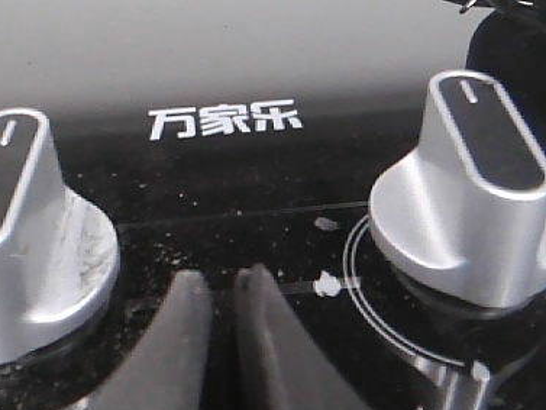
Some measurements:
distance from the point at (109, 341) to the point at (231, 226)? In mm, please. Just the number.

44

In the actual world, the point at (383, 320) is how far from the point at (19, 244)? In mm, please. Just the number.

81

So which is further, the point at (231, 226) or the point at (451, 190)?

point at (231, 226)

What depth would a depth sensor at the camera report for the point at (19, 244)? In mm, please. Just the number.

127

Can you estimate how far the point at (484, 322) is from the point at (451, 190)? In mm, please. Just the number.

34

